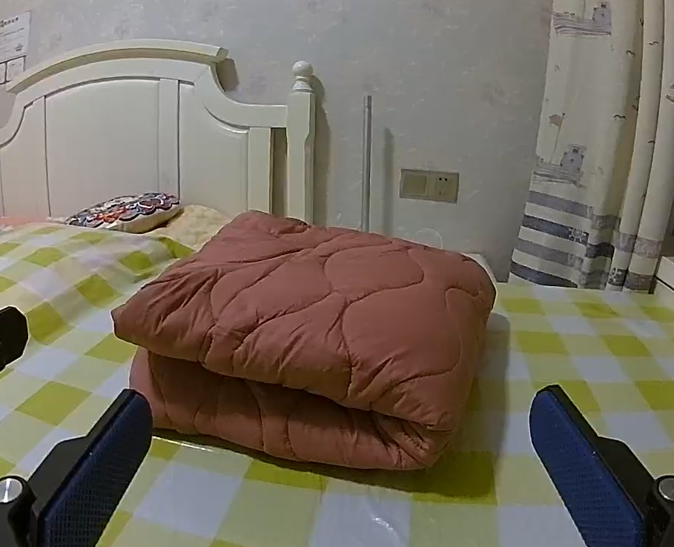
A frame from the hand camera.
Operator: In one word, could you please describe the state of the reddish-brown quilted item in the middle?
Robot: Folded
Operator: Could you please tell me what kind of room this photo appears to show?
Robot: It appears to show a bedroom with a white headboard and patterned curtains.
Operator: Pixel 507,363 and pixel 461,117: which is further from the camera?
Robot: pixel 461,117
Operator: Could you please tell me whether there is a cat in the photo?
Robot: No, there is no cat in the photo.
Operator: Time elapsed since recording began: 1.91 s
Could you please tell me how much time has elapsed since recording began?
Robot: 1.91 seconds
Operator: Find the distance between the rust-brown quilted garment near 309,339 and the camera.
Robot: approximately 0.275 m
